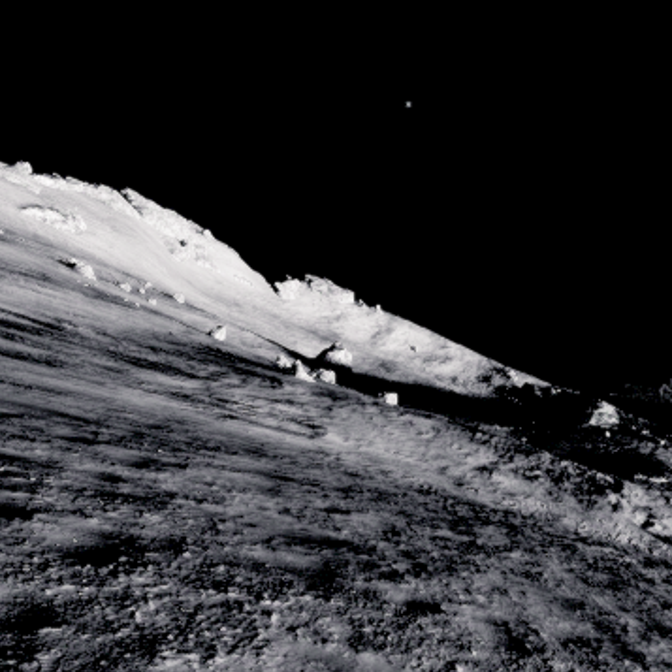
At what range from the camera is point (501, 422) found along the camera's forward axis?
53871 mm

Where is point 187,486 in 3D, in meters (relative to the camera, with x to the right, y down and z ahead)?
(-2.00, 2.16, 8.59)

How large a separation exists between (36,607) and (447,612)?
4.09 m

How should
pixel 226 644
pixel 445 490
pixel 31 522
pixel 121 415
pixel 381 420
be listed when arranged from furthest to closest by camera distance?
pixel 381 420 > pixel 445 490 > pixel 121 415 > pixel 31 522 > pixel 226 644

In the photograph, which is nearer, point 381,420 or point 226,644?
point 226,644

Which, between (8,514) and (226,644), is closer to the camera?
(226,644)

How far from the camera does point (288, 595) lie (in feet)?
17.6

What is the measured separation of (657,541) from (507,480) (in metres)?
6.71

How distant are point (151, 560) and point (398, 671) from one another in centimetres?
232

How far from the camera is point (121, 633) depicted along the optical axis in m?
3.83

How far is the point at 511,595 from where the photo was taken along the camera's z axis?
26.0 feet

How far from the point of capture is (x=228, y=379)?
95.5 ft

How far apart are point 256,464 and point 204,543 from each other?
6.40 m

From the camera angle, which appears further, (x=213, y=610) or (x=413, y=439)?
(x=413, y=439)

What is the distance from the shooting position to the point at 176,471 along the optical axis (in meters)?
9.38

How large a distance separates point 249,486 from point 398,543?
261cm

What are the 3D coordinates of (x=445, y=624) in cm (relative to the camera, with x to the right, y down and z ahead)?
(113, 299, 584)

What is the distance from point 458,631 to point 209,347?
38.8 m

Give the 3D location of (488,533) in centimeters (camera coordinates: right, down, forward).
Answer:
(350, 456, 1299)

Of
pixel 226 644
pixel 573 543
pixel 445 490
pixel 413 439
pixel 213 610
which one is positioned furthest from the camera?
pixel 413 439

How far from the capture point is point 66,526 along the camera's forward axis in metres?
5.54

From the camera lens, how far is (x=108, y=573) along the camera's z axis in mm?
4733

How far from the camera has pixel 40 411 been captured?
1081cm
